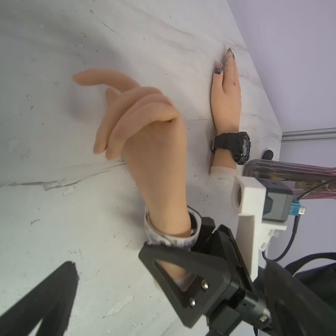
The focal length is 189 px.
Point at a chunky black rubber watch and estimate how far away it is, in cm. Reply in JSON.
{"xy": [231, 147], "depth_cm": 32.6}
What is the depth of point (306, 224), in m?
0.68
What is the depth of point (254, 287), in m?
0.17
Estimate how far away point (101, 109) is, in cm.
20.0
